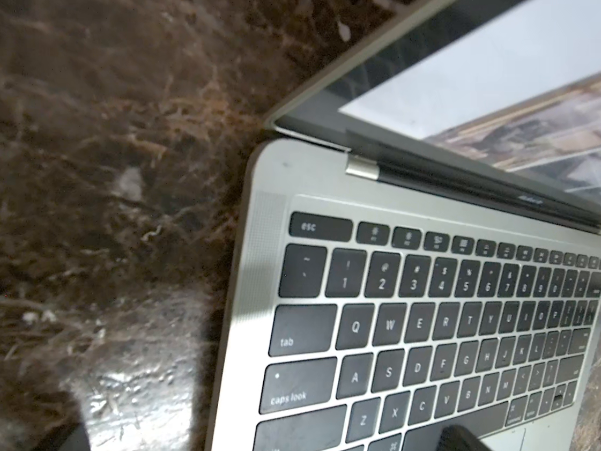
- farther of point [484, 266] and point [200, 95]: point [484, 266]
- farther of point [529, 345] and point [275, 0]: point [529, 345]
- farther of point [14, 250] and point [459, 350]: point [459, 350]
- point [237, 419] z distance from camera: 11.2 cm
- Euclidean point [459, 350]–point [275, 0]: 16.0 cm
